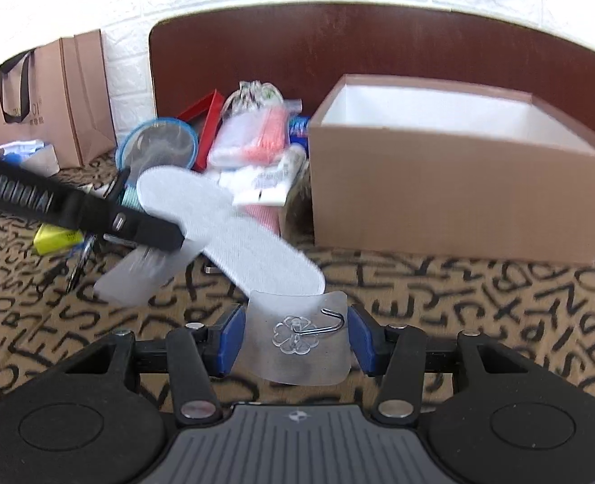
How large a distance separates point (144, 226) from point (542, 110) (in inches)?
19.43

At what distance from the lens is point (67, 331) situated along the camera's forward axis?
0.702 ft

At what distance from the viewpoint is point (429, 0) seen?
0.383 metres

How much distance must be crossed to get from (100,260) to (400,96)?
0.439m

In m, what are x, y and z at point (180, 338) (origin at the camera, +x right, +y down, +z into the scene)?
(-0.032, 0.026, 0.086)

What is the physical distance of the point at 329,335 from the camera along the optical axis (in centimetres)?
14.5

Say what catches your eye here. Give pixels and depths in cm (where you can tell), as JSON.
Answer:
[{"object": "clear hook sheet", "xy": [300, 340]}, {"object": "white insole", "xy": [235, 231], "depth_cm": 28.3}, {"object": "table", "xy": [492, 312], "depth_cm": 22.5}]

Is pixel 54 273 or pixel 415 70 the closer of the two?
pixel 54 273

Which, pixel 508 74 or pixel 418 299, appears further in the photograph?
pixel 508 74

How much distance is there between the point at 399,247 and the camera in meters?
0.290

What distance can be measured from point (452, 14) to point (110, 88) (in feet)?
2.064

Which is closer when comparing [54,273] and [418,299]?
[418,299]

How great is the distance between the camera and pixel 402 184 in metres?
0.253

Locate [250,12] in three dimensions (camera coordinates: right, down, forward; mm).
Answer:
(-73, -352, 429)

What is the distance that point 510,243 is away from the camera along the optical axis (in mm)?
259

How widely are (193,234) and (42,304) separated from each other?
163mm

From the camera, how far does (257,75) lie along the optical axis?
481 mm

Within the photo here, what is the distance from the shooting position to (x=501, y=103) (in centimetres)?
40.2
